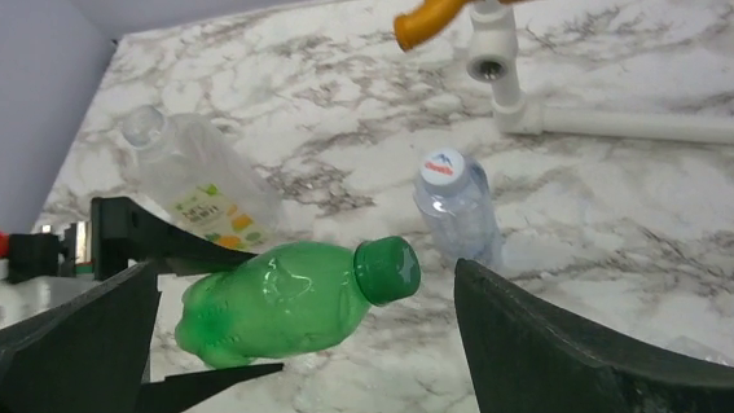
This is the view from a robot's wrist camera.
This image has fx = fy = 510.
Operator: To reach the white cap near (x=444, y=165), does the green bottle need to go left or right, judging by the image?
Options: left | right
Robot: right
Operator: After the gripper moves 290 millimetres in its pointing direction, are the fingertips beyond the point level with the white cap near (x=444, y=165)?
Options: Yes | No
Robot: Yes
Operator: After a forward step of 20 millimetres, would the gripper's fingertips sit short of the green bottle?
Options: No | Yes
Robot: Yes
